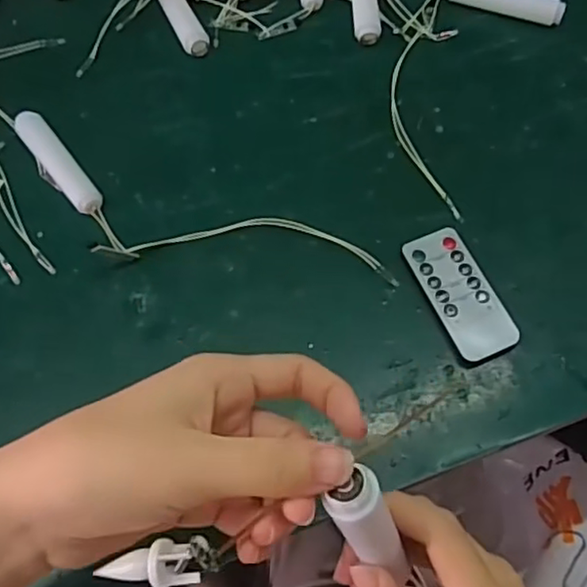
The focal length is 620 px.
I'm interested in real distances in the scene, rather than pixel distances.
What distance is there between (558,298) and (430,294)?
81mm

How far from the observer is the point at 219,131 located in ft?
1.427

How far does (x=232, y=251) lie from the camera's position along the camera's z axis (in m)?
0.392

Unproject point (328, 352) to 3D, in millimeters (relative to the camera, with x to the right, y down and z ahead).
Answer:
(20, 34, 365)

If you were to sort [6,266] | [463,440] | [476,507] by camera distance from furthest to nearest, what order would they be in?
[476,507], [6,266], [463,440]

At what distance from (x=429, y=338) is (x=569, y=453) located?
0.426 metres

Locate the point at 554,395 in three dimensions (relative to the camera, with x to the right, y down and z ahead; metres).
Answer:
(0.148, 0.057, 0.349)

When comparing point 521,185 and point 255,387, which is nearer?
point 255,387

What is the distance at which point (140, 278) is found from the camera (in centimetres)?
38.7

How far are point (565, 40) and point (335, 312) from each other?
0.955 ft

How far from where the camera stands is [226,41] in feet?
1.533

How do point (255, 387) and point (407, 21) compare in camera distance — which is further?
point (407, 21)

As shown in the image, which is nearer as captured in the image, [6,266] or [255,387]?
[255,387]

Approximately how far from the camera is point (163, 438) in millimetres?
199

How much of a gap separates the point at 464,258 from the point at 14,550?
0.920 ft

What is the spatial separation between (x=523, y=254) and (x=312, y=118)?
17.3 centimetres

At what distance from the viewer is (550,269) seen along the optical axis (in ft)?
1.267

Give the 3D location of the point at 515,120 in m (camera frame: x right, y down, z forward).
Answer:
(0.160, -0.125, 0.434)

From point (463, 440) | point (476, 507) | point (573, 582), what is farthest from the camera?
point (476, 507)

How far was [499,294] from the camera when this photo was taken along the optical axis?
0.377 m

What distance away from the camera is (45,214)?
406 millimetres

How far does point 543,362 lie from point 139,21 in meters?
0.380

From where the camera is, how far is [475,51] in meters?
0.453
